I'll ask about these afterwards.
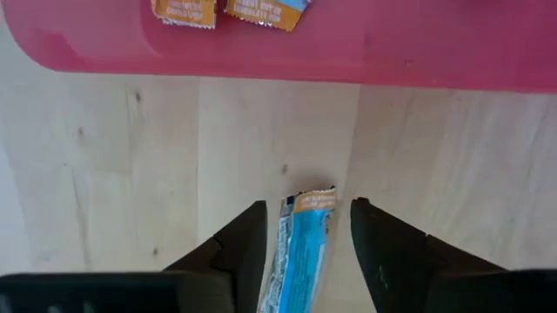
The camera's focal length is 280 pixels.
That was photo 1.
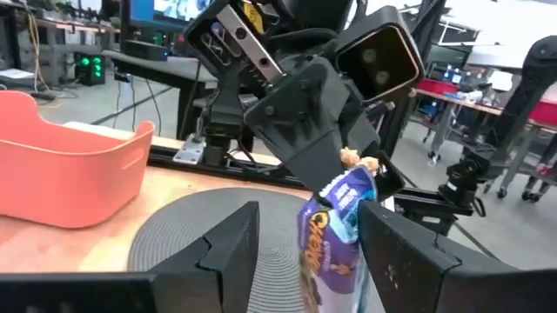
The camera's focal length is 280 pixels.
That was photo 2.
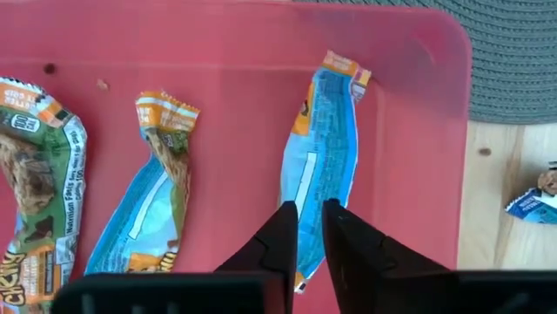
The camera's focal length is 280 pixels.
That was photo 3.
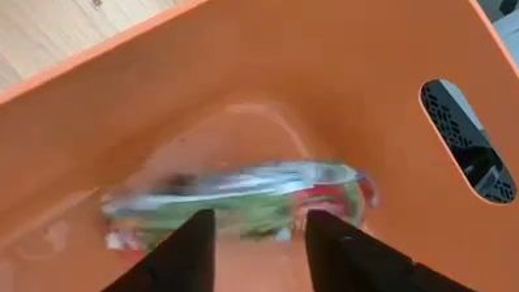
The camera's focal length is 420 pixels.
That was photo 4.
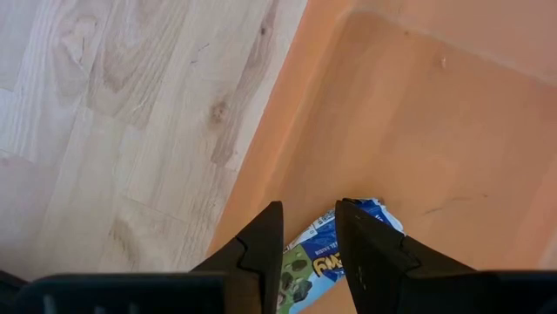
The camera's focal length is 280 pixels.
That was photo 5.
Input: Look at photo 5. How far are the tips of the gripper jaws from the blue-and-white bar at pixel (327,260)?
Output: about 6.0 cm
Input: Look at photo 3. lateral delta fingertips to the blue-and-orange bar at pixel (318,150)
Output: 0.8 cm right
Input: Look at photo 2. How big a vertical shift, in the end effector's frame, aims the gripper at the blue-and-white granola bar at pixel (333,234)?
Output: 1.3 cm down
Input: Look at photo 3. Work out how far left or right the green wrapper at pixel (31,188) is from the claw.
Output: 13.4 cm left
